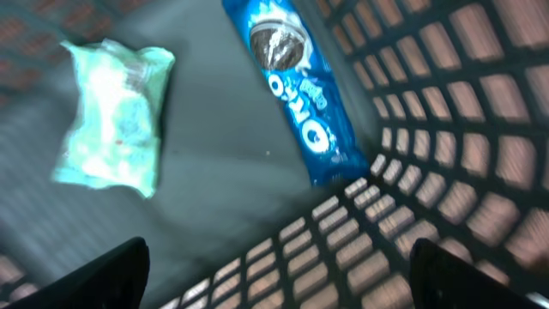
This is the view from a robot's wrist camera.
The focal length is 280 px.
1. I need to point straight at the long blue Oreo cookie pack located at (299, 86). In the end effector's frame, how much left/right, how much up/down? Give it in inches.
Right 0.8 inches / up 0.9 inches
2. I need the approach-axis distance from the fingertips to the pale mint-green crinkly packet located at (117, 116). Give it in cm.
~14.5 centimetres
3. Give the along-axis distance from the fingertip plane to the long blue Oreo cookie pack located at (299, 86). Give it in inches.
~6.4 inches
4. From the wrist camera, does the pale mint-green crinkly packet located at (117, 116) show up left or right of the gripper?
Left
